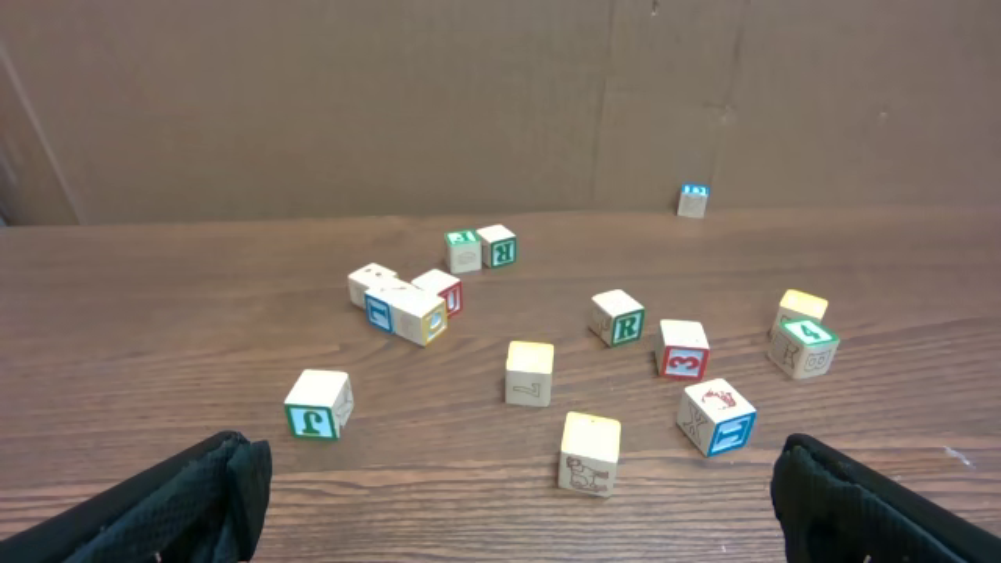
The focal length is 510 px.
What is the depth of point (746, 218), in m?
0.608
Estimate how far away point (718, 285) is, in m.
0.474
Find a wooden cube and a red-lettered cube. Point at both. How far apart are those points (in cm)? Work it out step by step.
Wooden cube: pixel (321, 398), depth ≈ 30.3 cm
Red-lettered cube: pixel (435, 282), depth ≈ 41.9 cm
Offset in the image plane ≈ 8.7 cm
Depth offset = 41.9 - 30.3 = 11.6 cm
Distance = √(offset in the image plane² + depth offset²) = √(8.7² + 11.6²) = 14.5 cm
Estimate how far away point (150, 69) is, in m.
0.551
